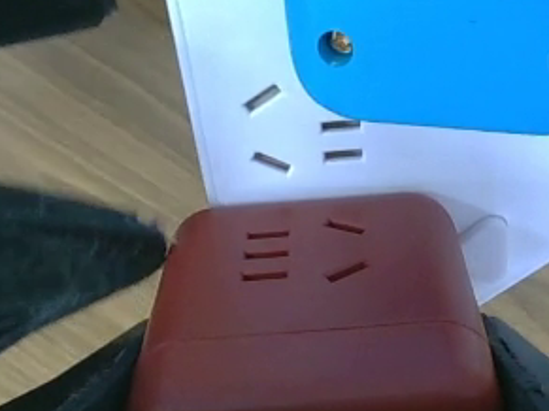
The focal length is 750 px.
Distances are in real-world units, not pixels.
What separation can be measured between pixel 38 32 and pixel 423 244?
0.400 ft

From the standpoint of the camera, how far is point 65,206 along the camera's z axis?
13.0 centimetres

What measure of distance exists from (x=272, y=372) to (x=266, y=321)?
0.034ft

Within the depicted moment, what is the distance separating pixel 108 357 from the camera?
124mm

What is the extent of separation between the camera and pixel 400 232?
0.132 metres

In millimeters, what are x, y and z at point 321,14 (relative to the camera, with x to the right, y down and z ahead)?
(7, -29, 112)

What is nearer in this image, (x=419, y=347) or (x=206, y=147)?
(x=419, y=347)

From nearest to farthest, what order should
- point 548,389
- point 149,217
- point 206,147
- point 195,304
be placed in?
point 548,389 < point 195,304 < point 206,147 < point 149,217

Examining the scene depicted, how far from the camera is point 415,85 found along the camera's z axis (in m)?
0.112

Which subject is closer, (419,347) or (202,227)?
(419,347)

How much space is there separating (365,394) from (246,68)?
2.46 inches

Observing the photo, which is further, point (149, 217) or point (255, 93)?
point (149, 217)

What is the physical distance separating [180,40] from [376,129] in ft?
0.126

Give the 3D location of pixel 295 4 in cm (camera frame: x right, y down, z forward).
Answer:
(0.3, -3.0, 11.4)

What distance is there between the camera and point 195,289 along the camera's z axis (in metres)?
0.126

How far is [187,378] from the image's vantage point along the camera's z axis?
0.110 metres

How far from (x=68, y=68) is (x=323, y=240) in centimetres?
15.6

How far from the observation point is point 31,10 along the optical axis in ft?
0.635

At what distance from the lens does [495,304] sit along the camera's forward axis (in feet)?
0.737

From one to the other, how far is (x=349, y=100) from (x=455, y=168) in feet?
0.106

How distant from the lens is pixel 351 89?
4.63 inches

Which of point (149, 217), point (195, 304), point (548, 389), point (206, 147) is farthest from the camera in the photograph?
point (149, 217)

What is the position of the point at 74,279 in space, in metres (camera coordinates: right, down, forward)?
(-0.034, 0.013, 0.131)
